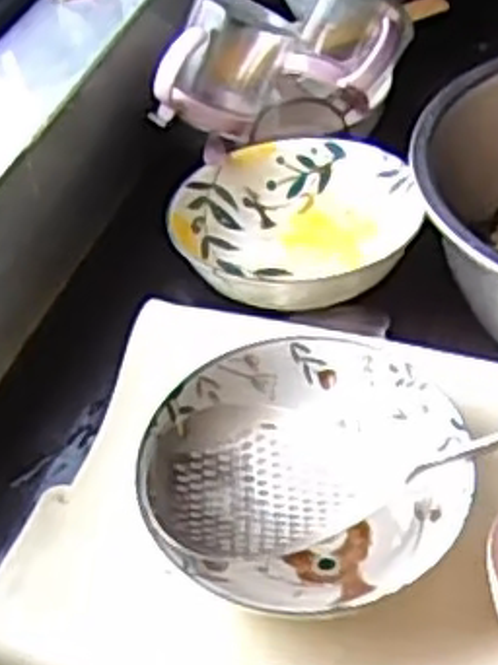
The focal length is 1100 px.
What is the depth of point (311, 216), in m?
0.778
